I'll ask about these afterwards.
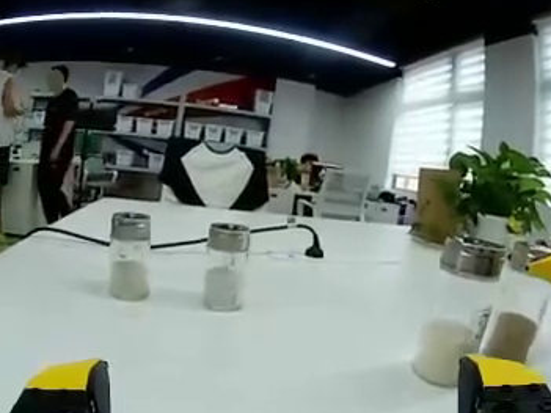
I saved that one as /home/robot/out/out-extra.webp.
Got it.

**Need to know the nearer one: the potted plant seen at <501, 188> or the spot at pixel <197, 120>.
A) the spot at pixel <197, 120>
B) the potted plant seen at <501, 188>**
B

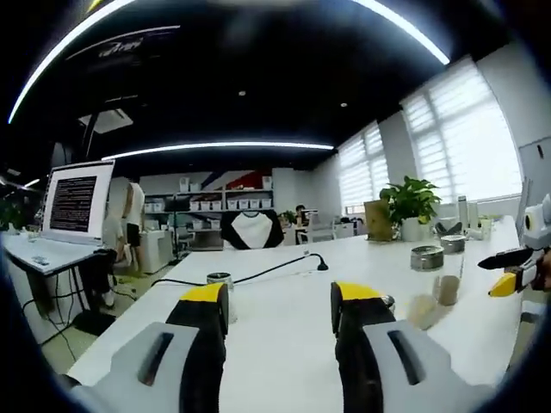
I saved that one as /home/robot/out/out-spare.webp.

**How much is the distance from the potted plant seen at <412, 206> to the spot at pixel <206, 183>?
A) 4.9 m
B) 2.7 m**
A

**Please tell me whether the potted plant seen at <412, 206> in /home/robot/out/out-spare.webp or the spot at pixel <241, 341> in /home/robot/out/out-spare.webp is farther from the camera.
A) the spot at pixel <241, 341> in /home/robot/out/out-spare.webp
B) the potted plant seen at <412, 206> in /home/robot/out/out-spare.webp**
B

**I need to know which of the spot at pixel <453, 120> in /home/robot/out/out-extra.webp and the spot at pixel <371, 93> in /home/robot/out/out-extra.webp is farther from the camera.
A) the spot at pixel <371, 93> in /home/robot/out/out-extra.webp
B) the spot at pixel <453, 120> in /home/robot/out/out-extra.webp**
A

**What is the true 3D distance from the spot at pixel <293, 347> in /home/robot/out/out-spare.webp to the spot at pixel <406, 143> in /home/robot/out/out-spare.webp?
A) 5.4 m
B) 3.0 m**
B

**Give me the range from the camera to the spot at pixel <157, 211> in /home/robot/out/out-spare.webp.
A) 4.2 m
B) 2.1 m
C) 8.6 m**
A

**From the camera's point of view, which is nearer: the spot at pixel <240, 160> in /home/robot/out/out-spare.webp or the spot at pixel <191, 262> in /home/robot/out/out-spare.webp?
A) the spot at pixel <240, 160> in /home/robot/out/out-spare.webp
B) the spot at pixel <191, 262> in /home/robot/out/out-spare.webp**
B

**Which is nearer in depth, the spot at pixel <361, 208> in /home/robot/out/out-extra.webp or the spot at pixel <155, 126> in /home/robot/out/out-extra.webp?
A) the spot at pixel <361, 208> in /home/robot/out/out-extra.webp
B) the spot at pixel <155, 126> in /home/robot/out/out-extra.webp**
A

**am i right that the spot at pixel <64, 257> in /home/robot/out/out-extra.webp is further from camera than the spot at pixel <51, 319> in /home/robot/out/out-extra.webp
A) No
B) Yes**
B

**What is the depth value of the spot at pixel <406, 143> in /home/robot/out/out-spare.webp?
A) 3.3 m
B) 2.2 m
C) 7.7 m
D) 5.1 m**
B

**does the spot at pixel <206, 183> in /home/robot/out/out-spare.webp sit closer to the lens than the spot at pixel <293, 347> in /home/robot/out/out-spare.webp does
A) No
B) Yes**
A

